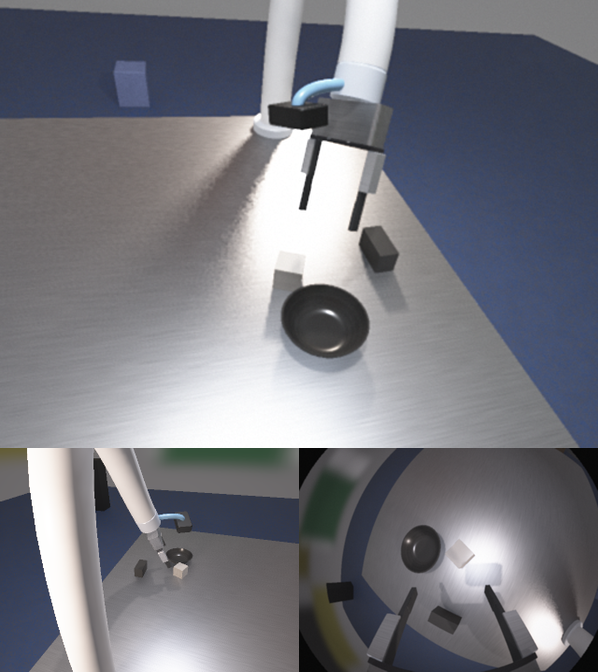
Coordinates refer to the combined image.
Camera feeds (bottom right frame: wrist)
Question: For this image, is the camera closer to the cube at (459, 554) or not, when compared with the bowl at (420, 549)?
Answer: yes

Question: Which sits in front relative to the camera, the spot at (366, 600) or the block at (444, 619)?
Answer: It's the block at (444, 619).

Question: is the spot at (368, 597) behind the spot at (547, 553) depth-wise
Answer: yes

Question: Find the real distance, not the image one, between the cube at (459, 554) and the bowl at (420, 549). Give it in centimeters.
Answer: Somewhere around 11.1cm.

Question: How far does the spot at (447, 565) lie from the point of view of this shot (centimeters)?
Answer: It's roughly 22.3cm from the lens.

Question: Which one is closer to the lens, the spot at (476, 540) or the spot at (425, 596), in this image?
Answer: That would be the spot at (476, 540).

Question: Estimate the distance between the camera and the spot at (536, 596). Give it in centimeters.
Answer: Maybe 15.5cm.

